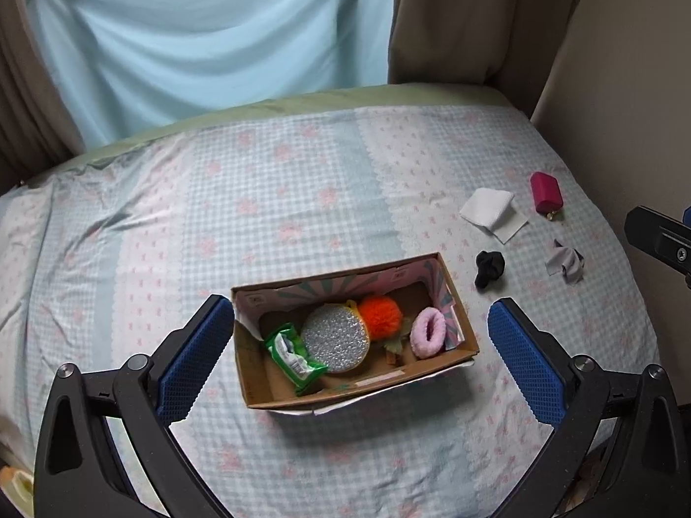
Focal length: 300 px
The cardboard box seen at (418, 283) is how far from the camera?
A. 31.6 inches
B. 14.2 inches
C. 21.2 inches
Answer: C
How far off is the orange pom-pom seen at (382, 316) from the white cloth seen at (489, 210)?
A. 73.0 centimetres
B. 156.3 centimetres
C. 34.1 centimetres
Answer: C
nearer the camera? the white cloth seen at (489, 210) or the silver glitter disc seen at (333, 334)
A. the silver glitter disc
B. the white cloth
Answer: A
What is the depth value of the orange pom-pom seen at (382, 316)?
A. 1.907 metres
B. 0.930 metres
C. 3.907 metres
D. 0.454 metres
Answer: D
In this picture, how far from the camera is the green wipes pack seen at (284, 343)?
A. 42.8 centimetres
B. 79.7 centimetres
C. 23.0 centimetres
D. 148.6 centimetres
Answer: A
